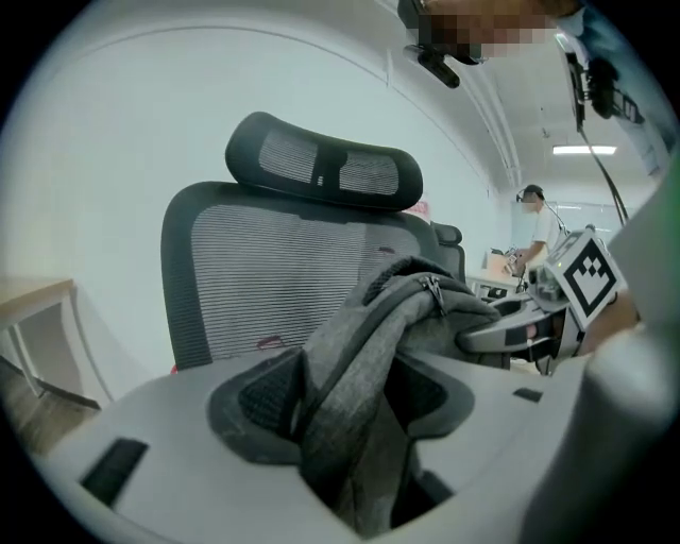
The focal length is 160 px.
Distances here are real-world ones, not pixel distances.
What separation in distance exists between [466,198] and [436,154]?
30.01 inches

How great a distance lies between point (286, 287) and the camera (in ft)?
0.80

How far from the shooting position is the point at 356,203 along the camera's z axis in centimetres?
28.9

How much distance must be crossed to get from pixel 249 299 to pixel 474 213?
2428mm

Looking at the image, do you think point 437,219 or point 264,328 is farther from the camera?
point 437,219

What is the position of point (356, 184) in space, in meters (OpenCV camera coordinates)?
(0.028, -0.172, 0.291)

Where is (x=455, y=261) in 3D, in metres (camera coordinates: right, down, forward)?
(0.870, -0.080, 1.091)

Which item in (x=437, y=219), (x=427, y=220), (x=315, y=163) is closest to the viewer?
(x=315, y=163)

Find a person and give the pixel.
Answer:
[543,224]

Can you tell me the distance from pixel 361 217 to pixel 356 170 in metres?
0.10

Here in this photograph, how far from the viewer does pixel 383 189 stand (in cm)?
29.8

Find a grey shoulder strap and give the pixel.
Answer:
(356, 362)

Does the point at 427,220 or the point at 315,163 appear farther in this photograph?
the point at 427,220

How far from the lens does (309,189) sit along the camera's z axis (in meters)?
0.26

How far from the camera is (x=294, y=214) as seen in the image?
10.14 inches

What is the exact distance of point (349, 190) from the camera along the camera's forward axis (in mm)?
287

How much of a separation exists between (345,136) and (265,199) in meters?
0.70

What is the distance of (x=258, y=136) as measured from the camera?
184mm

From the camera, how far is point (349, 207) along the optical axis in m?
0.30
